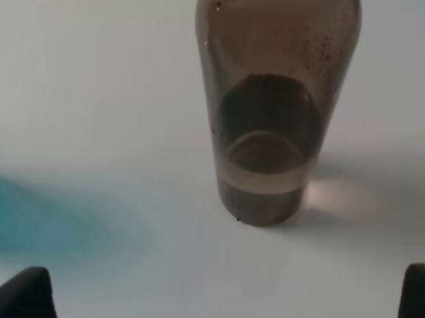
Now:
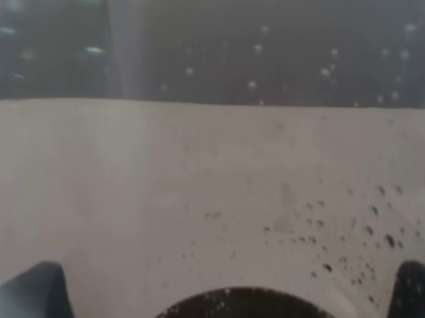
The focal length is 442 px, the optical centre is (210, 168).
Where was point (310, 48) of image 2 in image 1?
out of view
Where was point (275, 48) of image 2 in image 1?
out of view
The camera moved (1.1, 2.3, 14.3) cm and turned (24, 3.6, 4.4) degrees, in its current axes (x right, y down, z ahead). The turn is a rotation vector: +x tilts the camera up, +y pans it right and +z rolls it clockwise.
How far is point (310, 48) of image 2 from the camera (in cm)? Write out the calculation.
In image 1: out of view, so can't triangulate
Depth by eye ≈ 44.4 cm
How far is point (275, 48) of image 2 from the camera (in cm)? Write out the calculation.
In image 1: out of view, so can't triangulate
Depth by eye ≈ 45.3 cm
